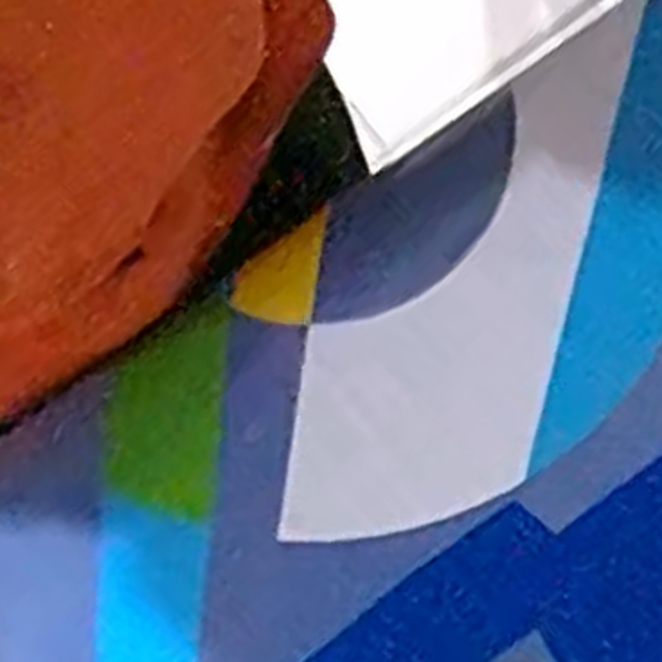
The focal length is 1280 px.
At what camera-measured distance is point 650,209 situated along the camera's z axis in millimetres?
567

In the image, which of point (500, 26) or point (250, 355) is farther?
point (500, 26)

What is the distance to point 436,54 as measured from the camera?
63.01 inches

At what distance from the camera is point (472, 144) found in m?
0.59

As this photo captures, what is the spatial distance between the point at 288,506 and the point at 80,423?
9.8 centimetres

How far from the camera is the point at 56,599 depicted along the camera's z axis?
0.56 metres

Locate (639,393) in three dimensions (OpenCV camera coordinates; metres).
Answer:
(0.138, 0.028, 0.563)

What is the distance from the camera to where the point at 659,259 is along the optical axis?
22.18 inches

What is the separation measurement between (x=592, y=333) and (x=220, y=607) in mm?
203

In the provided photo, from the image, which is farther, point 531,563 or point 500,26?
point 500,26

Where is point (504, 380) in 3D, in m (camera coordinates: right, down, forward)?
(0.078, 0.022, 0.568)

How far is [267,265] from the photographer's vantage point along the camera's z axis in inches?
21.76

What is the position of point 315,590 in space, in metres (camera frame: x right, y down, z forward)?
(-0.007, 0.113, 0.556)

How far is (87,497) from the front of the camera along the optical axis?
0.56 meters

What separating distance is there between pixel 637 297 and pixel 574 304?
28 mm

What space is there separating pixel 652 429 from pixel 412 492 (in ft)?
0.36

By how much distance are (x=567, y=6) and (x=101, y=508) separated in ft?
3.73

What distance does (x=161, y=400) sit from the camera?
569 millimetres

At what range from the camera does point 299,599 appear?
55.5 centimetres

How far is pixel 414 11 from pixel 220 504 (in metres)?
1.15

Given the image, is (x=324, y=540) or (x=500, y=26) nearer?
(x=324, y=540)
